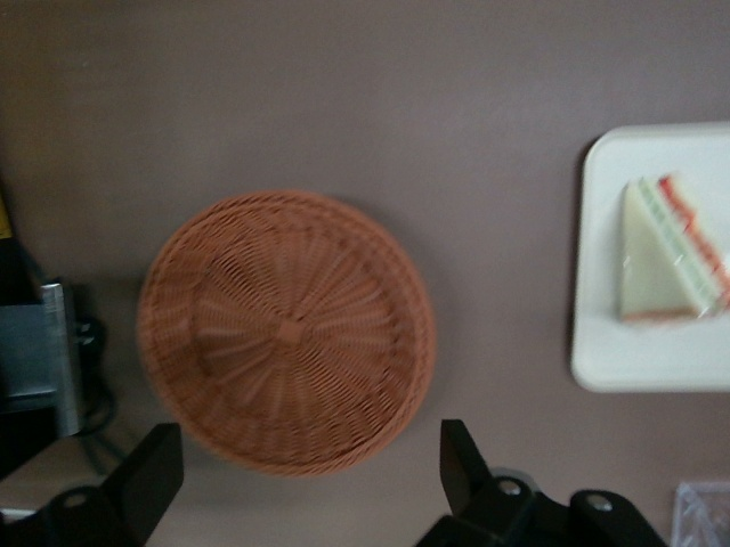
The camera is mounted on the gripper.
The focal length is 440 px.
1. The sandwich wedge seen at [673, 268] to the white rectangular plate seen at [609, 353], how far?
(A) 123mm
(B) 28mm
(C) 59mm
A
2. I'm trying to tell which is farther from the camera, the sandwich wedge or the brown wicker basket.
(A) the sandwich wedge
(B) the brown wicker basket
B
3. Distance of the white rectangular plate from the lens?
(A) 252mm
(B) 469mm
B
